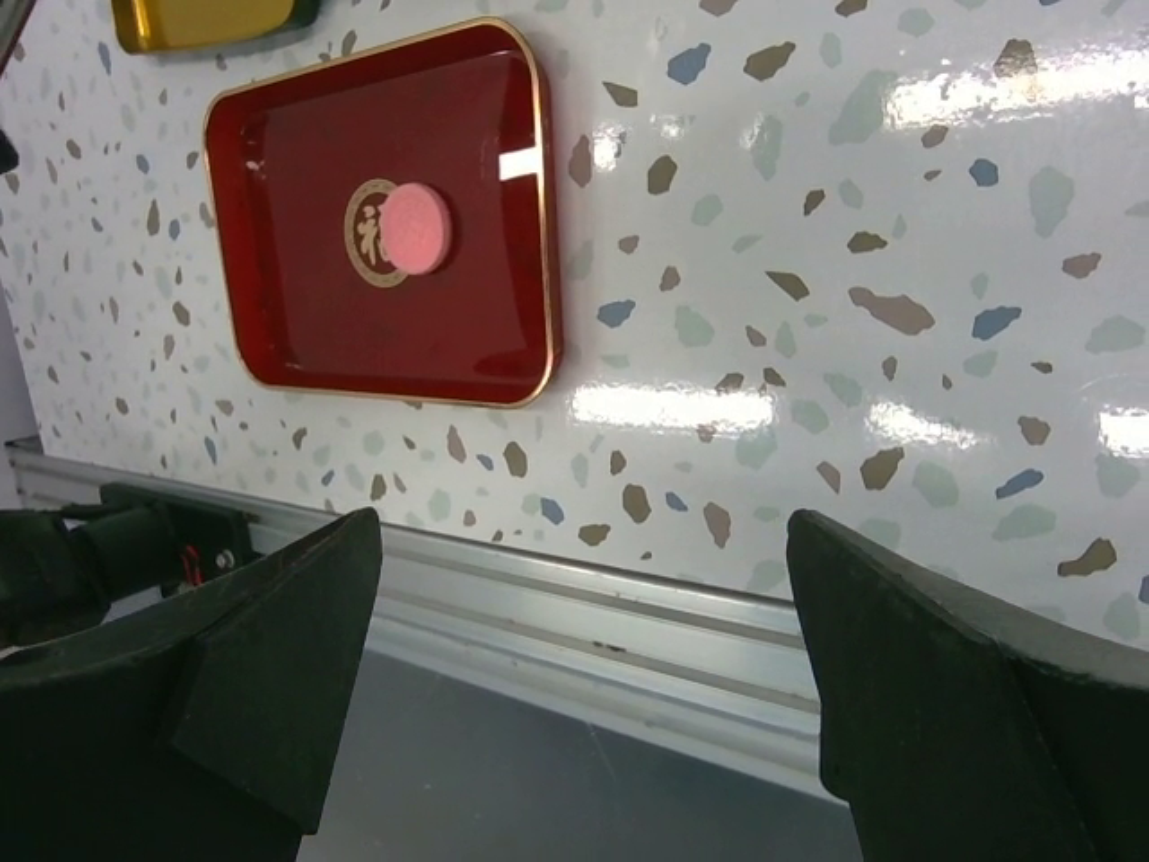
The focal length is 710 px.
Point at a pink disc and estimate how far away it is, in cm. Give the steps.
Pixel: (413, 214)
Endpoints: (415, 184), (415, 273)
Size in the image = 273 - 184 = 89 px
Real size ≈ 4.3 cm
Distance = focal length · real size / size in the image = 710 · 4.3 / 89 = 34.3 cm
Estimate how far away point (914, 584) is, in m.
0.100
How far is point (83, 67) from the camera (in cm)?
48.8
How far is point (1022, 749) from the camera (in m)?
0.069
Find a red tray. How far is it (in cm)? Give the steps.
Pixel: (444, 108)
Endpoints: (371, 51), (395, 395)
Size in the image = √((395 - 371)² + (395 - 51)²) = 345 px
Real size ≈ 16.9 cm
Distance = focal length · real size / size in the image = 710 · 16.9 / 345 = 34.8 cm
